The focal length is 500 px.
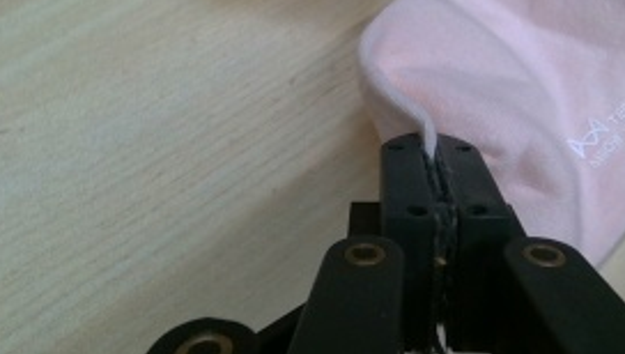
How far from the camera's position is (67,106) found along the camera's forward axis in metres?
0.12

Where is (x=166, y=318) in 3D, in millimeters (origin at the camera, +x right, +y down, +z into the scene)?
(-31, 30, 113)

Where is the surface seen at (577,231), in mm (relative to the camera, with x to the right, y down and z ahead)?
(57, 12, 101)

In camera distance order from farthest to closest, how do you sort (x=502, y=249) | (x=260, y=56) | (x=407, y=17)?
(x=260, y=56)
(x=407, y=17)
(x=502, y=249)

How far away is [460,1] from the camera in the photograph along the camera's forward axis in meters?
0.13

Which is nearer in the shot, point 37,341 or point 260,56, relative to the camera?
point 37,341

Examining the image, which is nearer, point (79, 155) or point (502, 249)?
point (502, 249)

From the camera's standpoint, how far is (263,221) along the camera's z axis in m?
0.12

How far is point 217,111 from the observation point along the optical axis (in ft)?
0.41

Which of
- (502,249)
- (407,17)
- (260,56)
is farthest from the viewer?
(260,56)

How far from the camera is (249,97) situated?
128mm

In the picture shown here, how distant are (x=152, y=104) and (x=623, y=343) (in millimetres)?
109

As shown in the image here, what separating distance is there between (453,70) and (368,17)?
43 millimetres

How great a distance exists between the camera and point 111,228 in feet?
0.38

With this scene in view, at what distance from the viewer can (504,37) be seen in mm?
122

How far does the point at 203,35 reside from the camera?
132 mm

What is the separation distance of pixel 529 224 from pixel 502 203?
29 millimetres

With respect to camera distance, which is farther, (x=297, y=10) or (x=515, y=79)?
(x=297, y=10)

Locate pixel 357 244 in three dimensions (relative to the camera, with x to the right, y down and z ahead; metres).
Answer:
(0.007, 0.010, 0.074)

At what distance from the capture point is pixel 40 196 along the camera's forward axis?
0.385 feet

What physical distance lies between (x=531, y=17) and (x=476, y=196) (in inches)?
2.86

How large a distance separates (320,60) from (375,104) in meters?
0.04

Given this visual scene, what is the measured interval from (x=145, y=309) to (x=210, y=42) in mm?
66
